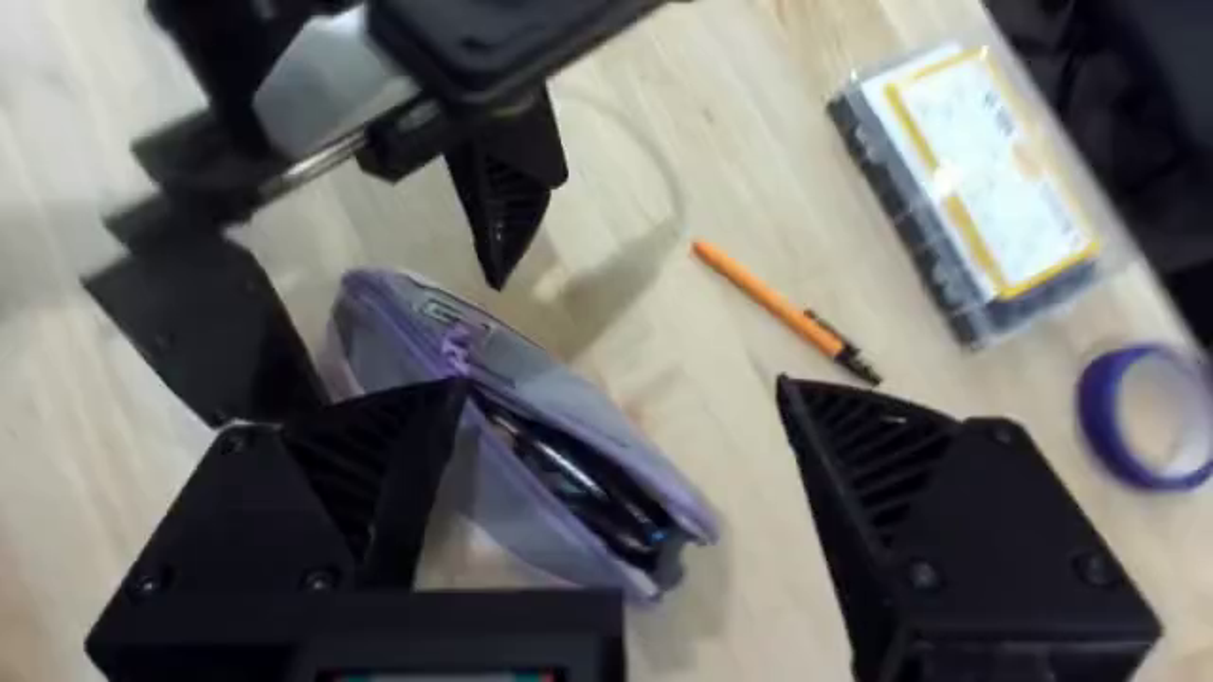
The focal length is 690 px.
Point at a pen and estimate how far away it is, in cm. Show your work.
Position in the image: (778, 305)
Opposite edges: (694, 241), (881, 379)
Apparent size = √((881 - 694)² + (379 - 241)²) = 232 px
Actual size ≈ 14.7 cm
Depth = focal length × actual size / apparent size = 690 × 14.7 / 232 = 43.7 cm
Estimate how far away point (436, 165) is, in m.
0.41
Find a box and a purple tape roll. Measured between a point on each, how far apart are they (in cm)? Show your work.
Box: at (967, 173), depth ≈ 45.0 cm
Purple tape roll: at (1147, 406), depth ≈ 46.6 cm
Gap in the image plane ≈ 20.1 cm
Depth gap = 46.6 - 45.0 = 1.6 cm
Total distance = √(gap in the image plane² + depth gap²) = √(20.1² + 1.6²) = 20.2 cm
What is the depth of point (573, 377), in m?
0.36
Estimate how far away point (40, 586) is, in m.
0.32
